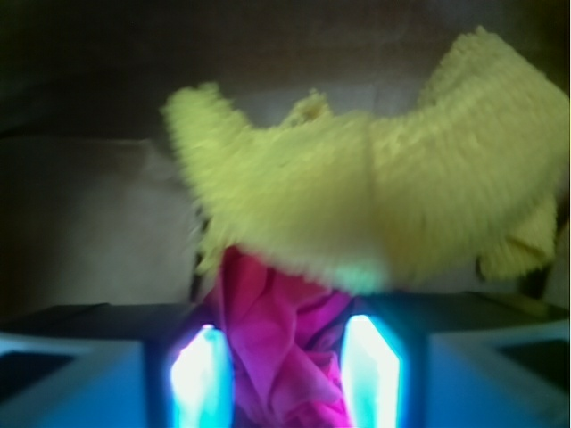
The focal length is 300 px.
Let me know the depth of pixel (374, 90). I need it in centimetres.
8.2 centimetres.
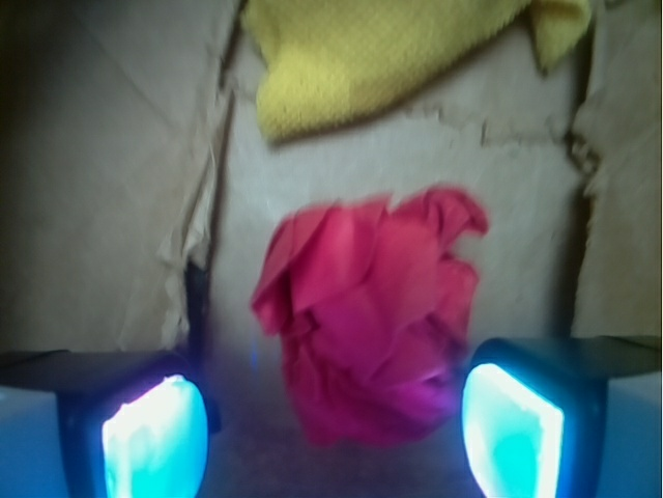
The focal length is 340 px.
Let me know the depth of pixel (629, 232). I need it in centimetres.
9.3 centimetres.
